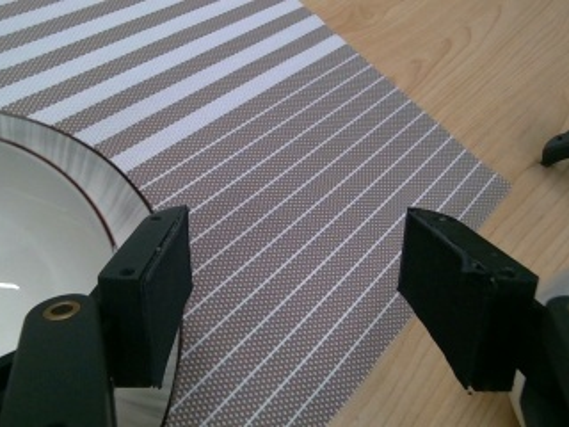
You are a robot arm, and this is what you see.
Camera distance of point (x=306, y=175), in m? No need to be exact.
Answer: 0.22 m
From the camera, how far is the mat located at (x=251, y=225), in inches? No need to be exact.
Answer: 8 in
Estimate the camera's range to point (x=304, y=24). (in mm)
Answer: 282 mm
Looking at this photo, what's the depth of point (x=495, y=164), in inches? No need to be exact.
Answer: 11 in
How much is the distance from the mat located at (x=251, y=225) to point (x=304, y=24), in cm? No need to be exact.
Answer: 17 cm
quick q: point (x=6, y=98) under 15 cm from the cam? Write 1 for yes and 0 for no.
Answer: 0
